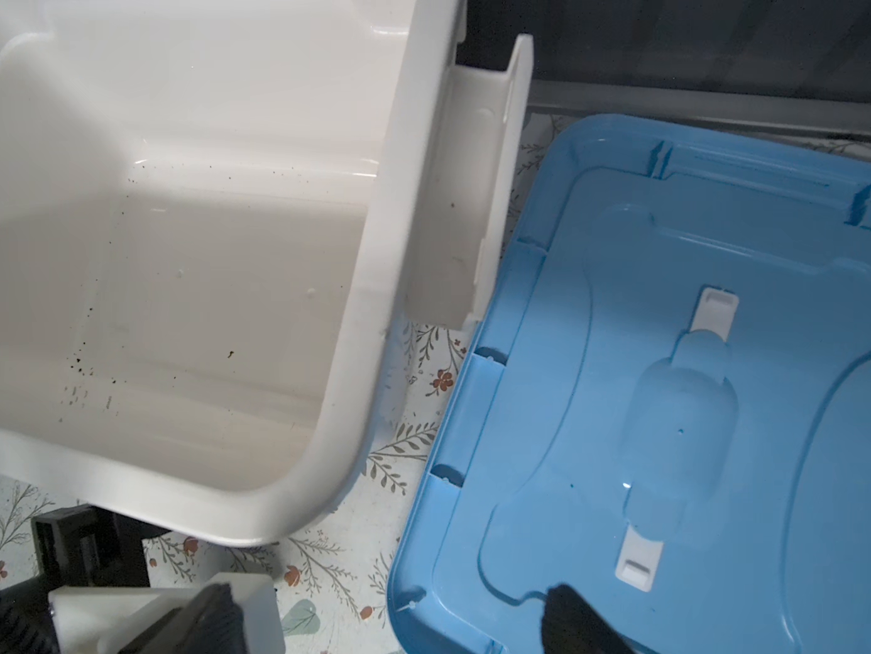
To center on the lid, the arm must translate right.
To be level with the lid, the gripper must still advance 130 mm.
